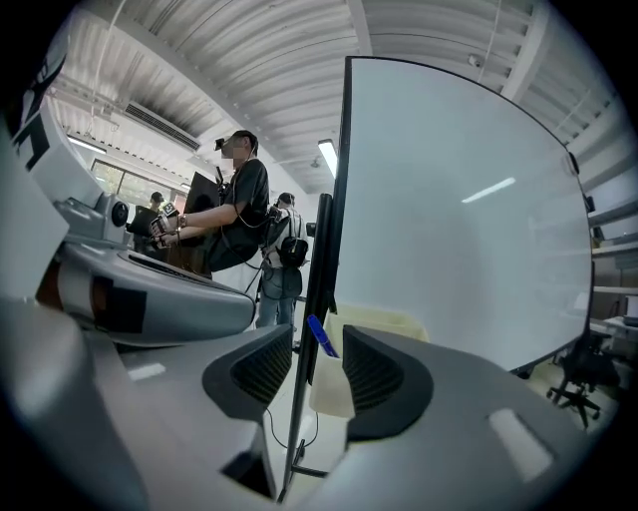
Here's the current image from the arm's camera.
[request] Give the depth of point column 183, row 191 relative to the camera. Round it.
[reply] 300 centimeters
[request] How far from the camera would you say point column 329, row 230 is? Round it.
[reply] 23 centimeters
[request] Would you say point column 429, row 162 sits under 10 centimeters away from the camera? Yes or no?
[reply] no
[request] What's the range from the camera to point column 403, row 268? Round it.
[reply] 21 centimeters
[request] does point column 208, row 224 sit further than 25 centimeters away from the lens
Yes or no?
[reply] yes
